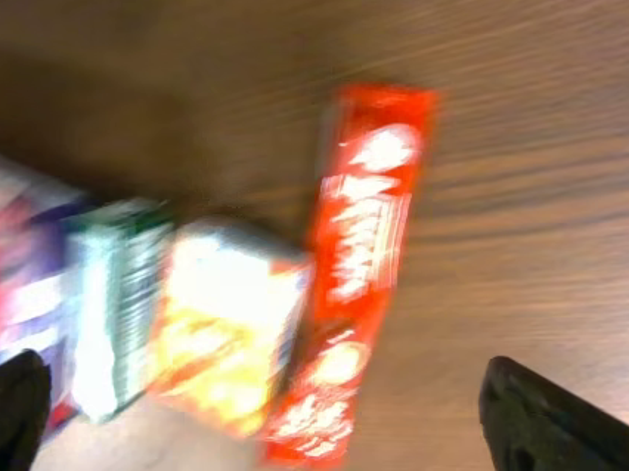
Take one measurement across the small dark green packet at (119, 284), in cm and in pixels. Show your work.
Real size ≈ 9.2 cm
Edges: (119, 203), (119, 409)
Apparent size = 409 − 203 = 206 px
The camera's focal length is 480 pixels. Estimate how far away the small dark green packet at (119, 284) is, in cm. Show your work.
Depth = focal length × real size / apparent size = 480 × 9.2 / 206 = 21.4 cm
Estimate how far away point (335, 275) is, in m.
0.18
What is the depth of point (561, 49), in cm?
15.4
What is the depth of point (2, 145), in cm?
26.7
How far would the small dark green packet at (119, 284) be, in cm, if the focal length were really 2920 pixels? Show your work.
Depth = focal length × real size / apparent size = 2920 × 9.2 / 206 = 130.4 cm
